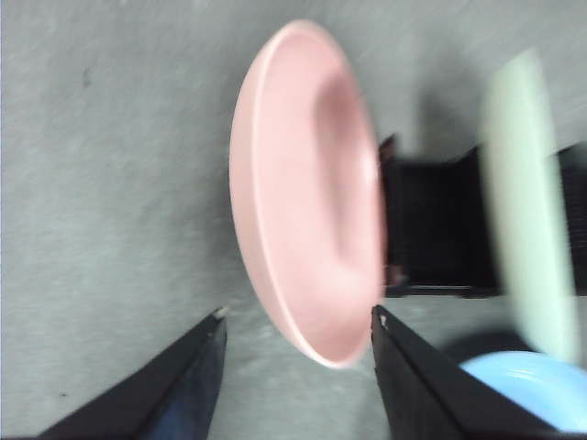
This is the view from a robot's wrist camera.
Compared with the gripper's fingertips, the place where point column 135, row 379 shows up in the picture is lower.
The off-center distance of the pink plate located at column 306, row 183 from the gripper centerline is 3 mm to the right.
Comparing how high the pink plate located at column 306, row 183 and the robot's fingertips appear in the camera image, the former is higher.
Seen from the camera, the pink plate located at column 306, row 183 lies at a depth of 294 mm.
